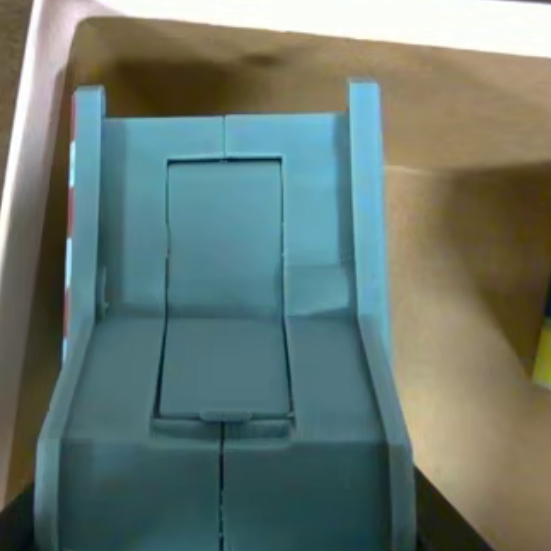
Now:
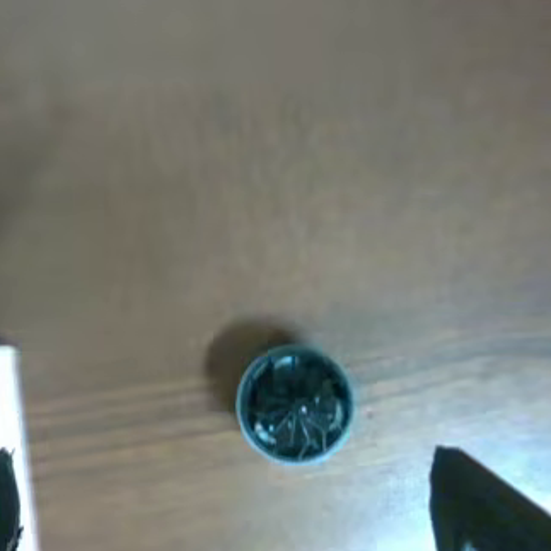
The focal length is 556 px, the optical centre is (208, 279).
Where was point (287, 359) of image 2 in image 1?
out of view
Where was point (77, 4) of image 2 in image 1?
out of view
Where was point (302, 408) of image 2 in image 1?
out of view
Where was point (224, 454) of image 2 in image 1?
out of view
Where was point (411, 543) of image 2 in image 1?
out of view
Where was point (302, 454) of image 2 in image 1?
out of view
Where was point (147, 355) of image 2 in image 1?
out of view
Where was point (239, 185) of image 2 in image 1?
out of view
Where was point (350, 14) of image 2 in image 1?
out of view
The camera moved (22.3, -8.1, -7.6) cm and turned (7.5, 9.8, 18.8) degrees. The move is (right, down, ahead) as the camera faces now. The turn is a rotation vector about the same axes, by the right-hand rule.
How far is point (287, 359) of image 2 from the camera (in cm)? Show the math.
Same point in image 1: out of view, so can't triangulate
Depth by eye ≈ 25.3 cm
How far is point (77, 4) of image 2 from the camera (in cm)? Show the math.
Same point in image 1: out of view, so can't triangulate
Depth by eye ≈ 29.2 cm
